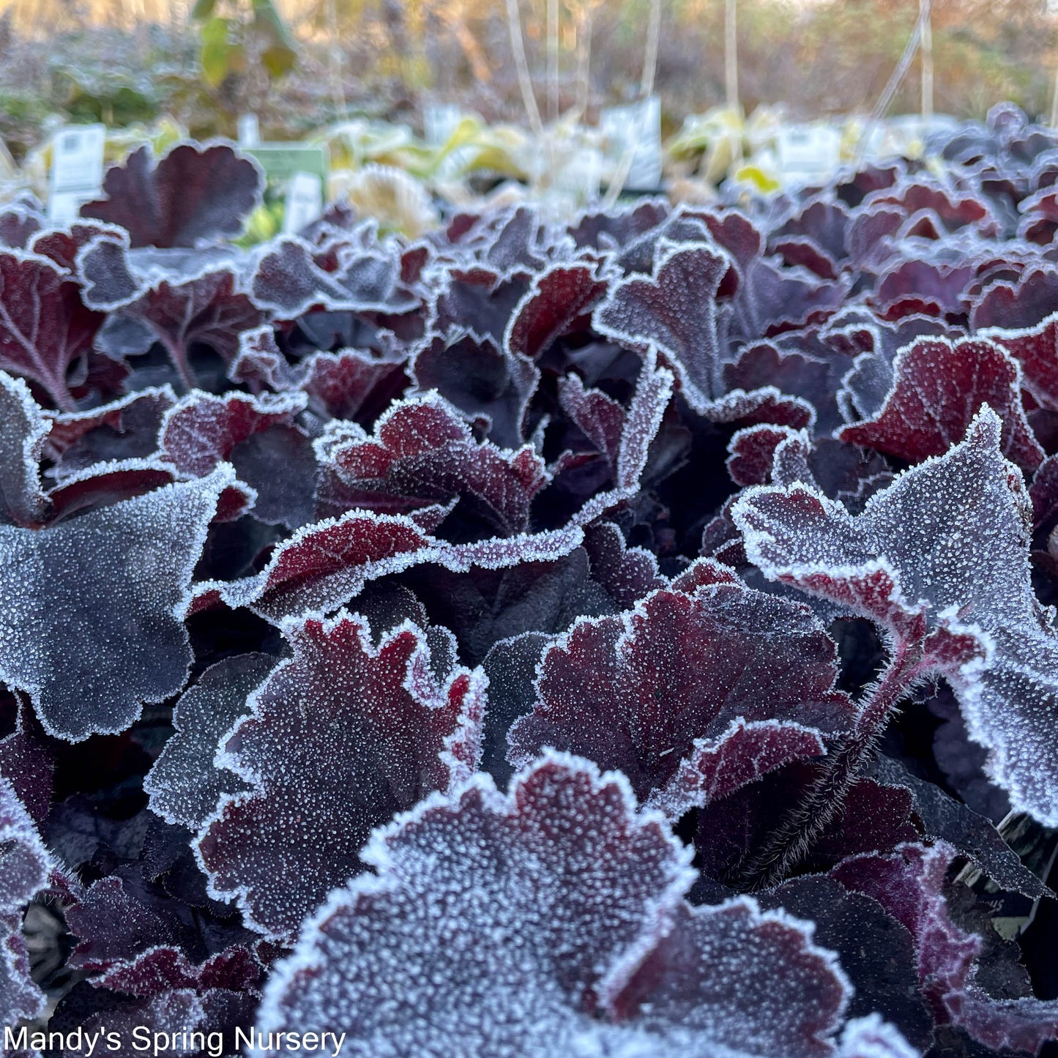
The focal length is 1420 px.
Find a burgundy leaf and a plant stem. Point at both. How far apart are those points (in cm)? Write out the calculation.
Burgundy leaf: pixel (367, 558), depth ≈ 29.0 cm
Plant stem: pixel (832, 780), depth ≈ 27.6 cm
Offset in the image plane ≈ 10.1 cm
Depth offset = 29.0 - 27.6 = 1.4 cm
Total distance = √(offset in the image plane² + depth offset²) = √(10.1² + 1.4²) = 10.2 cm
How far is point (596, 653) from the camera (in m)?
0.27
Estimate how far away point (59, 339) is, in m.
0.39
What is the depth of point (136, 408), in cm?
36.3
